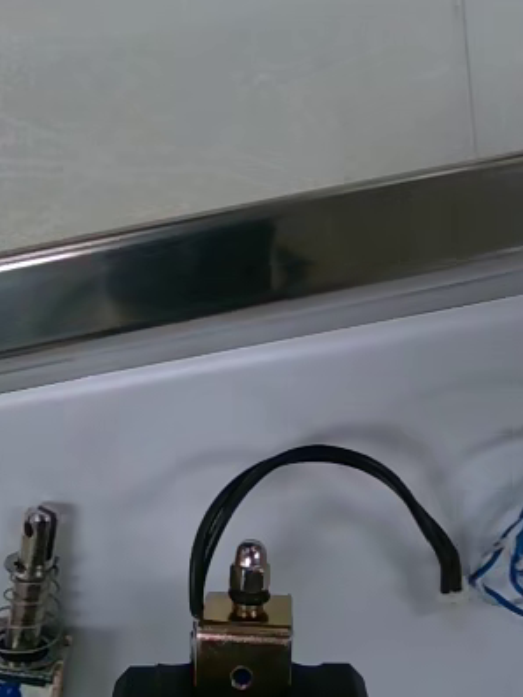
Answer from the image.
From the viewpoint of this photo, the spot at pixel (504, 539) is 128 millimeters away.
The z-distance from the camera to the spot at pixel (446, 676) is 132 millimeters.
The range from the camera to the spot at pixel (360, 0) is 108 millimeters.
From where the picture was taken, the spot at pixel (381, 32) is about 110 millimeters away.
The camera depth at the spot at pixel (474, 673) is 133 millimeters.
The Euclidean distance from the spot at pixel (429, 545) to the spot at pixel (360, 0) measures 93 millimeters.
